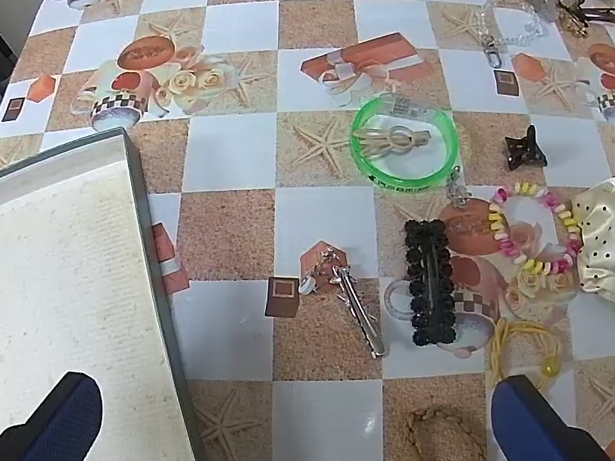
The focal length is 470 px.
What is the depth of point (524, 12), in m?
0.370
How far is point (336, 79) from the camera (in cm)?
35.0
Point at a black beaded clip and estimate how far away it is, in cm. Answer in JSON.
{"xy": [429, 263], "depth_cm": 28.8}
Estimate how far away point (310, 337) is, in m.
0.286
